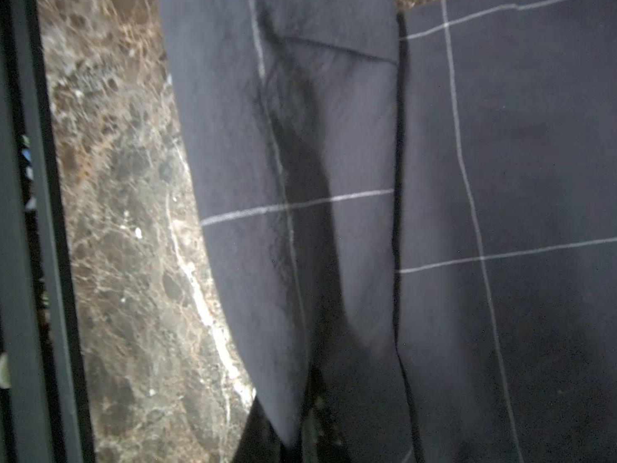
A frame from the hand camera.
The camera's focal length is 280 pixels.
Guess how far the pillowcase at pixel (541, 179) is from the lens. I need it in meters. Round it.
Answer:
0.11
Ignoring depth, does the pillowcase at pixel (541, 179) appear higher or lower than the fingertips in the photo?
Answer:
higher
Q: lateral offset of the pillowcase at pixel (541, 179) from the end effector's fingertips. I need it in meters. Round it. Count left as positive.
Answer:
-0.10
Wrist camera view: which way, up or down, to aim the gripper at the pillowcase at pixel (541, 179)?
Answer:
up
